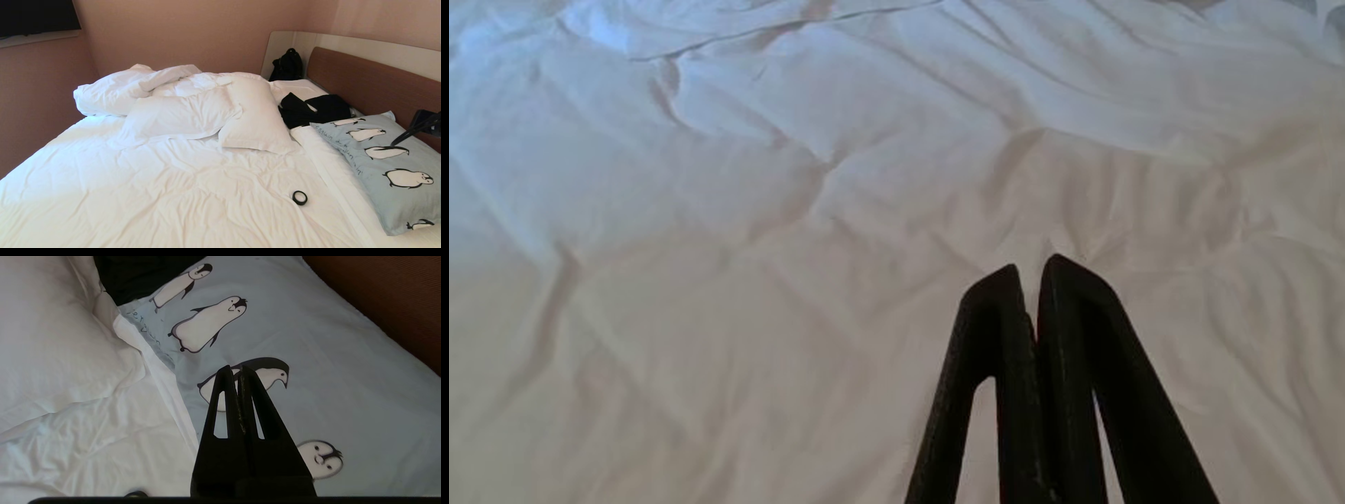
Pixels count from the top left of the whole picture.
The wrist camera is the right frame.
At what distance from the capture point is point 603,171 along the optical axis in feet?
2.34

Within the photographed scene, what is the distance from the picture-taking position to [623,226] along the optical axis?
0.66m

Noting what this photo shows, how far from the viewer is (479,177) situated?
71.2 cm

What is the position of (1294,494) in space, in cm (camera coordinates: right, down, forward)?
(19.9, 12.1, 44.5)

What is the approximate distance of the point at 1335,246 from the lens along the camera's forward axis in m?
0.59

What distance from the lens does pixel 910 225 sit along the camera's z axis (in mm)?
638

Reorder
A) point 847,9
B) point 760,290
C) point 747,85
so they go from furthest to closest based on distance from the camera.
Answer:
1. point 847,9
2. point 747,85
3. point 760,290

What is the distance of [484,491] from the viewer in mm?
484

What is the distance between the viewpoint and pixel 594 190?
68.9cm

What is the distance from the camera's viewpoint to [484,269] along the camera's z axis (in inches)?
24.67

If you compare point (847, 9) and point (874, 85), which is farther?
point (847, 9)

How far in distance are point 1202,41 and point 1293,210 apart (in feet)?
0.81

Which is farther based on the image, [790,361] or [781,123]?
[781,123]

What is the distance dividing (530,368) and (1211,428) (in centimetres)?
38.8

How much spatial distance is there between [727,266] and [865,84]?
24.7cm

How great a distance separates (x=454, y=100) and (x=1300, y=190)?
673 mm

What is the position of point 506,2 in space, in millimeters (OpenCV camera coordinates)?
(-377, -241, 943)
